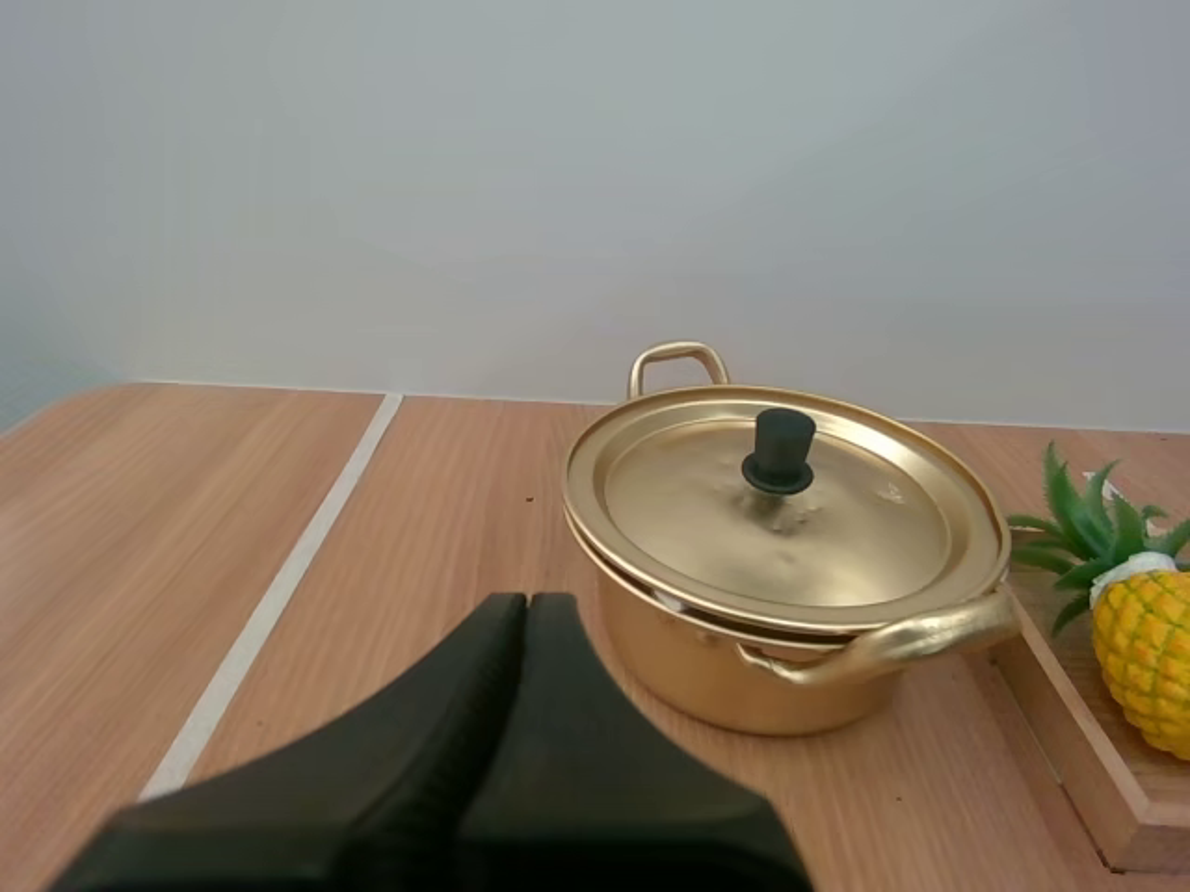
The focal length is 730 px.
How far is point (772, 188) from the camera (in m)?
0.422
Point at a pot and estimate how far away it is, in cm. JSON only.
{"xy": [791, 556], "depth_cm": 24.9}
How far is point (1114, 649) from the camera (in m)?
0.259
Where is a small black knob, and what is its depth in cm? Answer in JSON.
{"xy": [781, 450], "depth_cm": 27.2}
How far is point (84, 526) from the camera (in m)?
0.362
